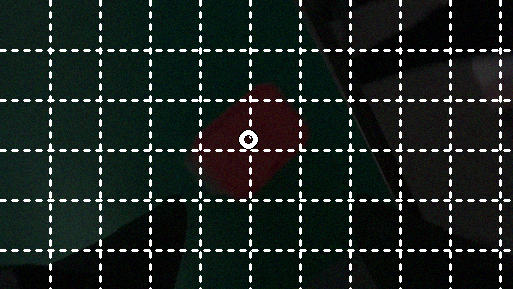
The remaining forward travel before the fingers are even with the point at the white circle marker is sixty-three millimetres.
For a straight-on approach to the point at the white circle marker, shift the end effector seven millimetres to the left and ten millimetres up.
